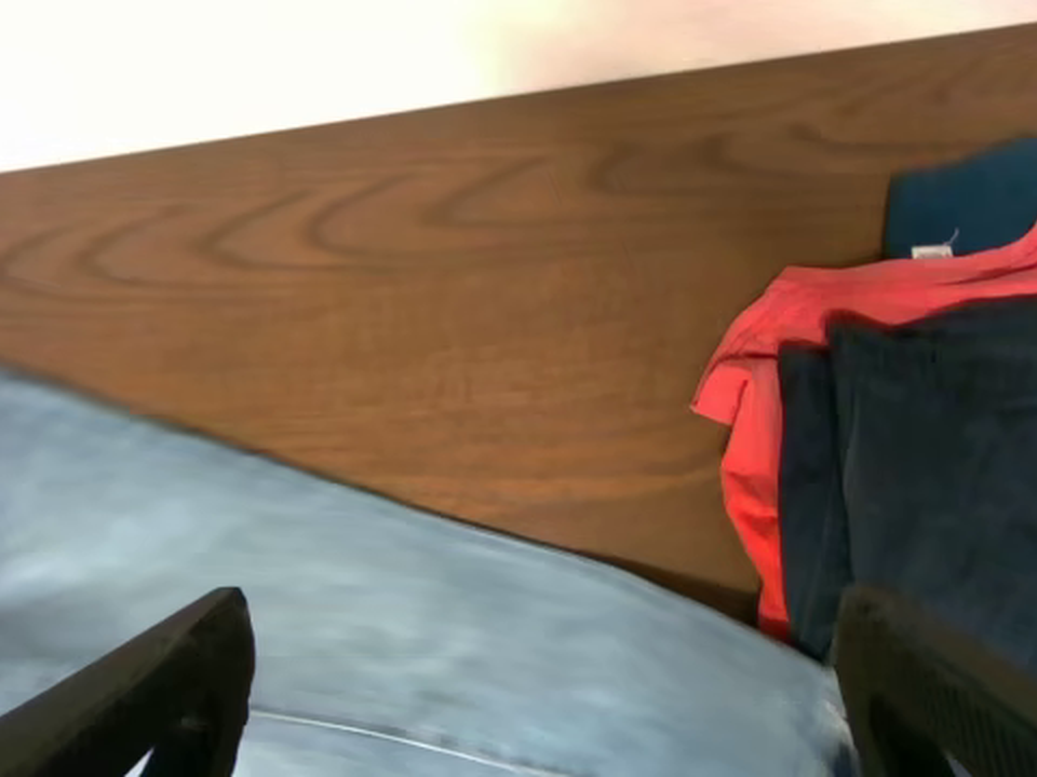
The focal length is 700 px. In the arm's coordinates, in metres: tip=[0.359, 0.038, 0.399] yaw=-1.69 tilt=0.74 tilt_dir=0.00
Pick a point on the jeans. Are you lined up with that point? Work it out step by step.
Jeans: at (469, 655)
Spot straight below the gripper: (606, 611)
Offset right in the image ≈ -0.095 m
Offset up in the image ≈ -0.031 m
Image right, in the arm's axes = (cos(yaw), sin(yaw)) = (cos(-1.69), sin(-1.69)) = (-0.119, -0.993)
Image up, in the arm's axes = (-sin(yaw), cos(yaw)) = (0.993, -0.119)
Move = offset right · image right + offset up · image up = -0.095 · (-0.119, -0.993) + (-0.031) · (0.993, -0.119) = (-0.019, 0.098) m
Target = tip + move = (0.359, 0.038) + (-0.019, 0.098) = (0.340, 0.136) m
Length of the move = √((-0.019)² + 0.098²) = 0.100 m
Lined up (within 0.02 m)? 0.100 ≥ 0.02, so no
